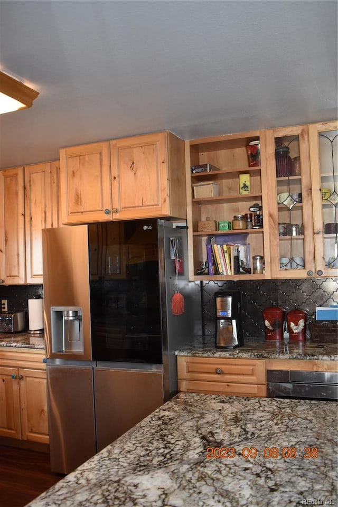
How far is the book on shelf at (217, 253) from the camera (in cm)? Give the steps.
Endpoints: (213, 236), (219, 274)
Real size ~ 28.6 cm
Size in the image = sqrt((219 - 213)**2 + (274 - 236)**2) = 38 px
Focal length ~ 440 px
Distance from the camera = focal length * real size / size in the image = 440 * 28.6 / 38 = 331.2 cm
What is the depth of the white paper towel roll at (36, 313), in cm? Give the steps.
Endpoints: (35, 298), (36, 332)
Real size ~ 30.8 cm
Size in the image = sqrt((36 - 35)**2 + (332 - 298)**2) = 34 px
Distance from the camera = focal length * real size / size in the image = 440 * 30.8 / 34 = 398.6 cm
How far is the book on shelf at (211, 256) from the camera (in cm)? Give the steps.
Endpoints: (210, 236), (212, 275)
Real size ~ 29.2 cm
Size in the image = sqrt((212 - 210)**2 + (275 - 236)**2) = 39 px
Distance from the camera = focal length * real size / size in the image = 440 * 29.2 / 39 = 329.4 cm
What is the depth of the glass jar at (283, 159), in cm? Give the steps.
Endpoints: (282, 145), (284, 177)
Real size ~ 22.9 cm
Size in the image = sqrt((284 - 282)**2 + (177 - 145)**2) = 32 px
Distance from the camera = focal length * real size / size in the image = 440 * 22.9 / 32 = 314.9 cm
